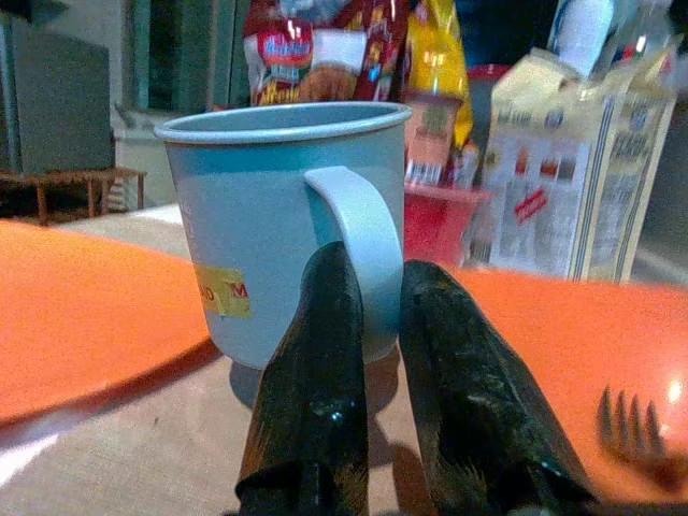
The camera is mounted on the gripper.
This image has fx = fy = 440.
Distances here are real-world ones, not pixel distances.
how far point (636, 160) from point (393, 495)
343 mm
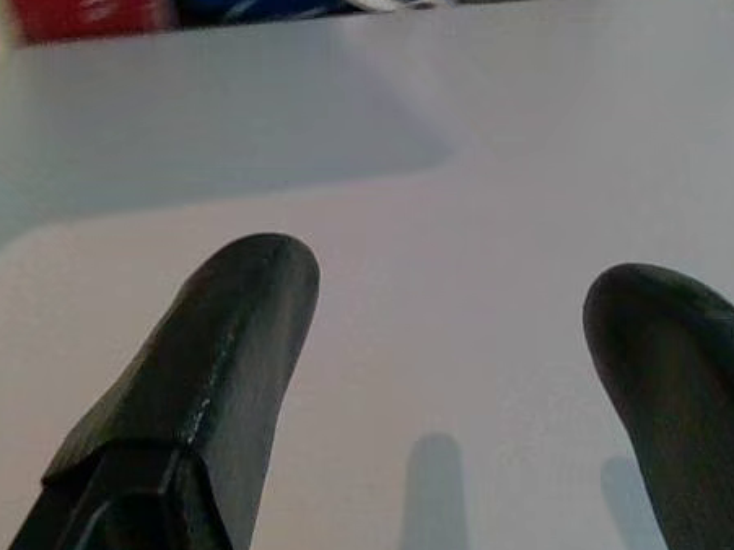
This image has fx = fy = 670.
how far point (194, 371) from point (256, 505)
22 mm
